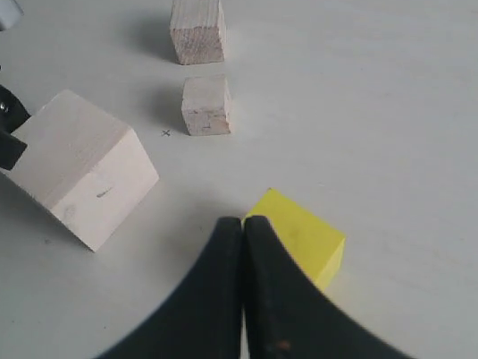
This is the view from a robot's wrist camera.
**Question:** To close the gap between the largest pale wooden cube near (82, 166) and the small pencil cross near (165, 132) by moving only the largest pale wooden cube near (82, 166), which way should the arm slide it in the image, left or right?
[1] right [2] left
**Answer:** 1

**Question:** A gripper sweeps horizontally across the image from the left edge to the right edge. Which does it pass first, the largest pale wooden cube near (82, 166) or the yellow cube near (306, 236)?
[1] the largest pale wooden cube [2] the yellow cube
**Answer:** 1

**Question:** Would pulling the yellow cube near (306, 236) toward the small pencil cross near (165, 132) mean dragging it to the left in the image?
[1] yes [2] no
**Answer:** 1

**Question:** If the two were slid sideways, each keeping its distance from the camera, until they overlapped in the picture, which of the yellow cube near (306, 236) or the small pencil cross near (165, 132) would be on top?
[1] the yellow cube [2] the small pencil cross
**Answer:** 1

